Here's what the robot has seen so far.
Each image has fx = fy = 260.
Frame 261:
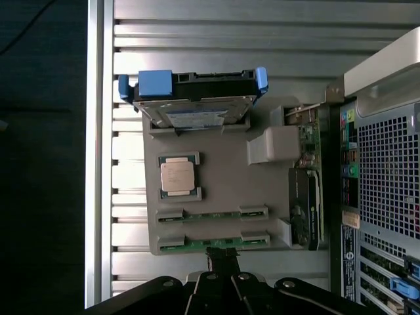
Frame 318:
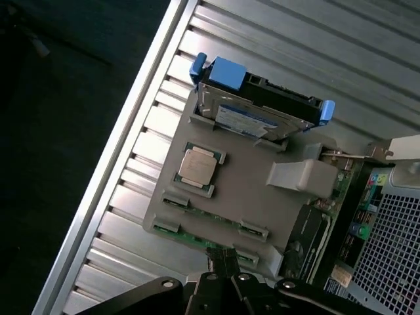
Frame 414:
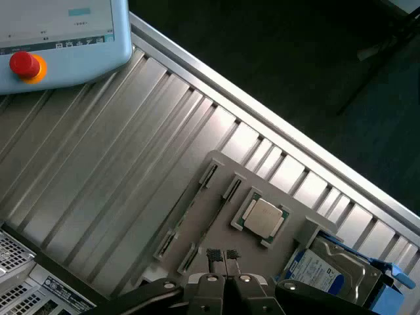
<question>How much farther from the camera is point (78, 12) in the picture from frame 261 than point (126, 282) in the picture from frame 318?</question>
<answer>88.1 centimeters.</answer>
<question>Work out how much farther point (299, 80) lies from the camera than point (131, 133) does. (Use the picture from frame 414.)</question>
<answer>~88.3 centimeters.</answer>
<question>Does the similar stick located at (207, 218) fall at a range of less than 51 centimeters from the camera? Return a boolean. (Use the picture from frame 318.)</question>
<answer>True</answer>
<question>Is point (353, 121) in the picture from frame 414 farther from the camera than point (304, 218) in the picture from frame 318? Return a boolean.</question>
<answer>True</answer>
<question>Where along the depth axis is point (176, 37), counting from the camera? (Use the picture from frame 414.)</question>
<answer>~123.0 centimeters.</answer>
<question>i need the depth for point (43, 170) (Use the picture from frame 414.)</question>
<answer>~35.5 centimeters.</answer>
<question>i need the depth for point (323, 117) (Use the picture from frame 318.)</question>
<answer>~19.9 centimeters.</answer>
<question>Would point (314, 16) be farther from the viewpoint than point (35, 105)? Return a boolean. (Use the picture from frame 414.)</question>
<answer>True</answer>
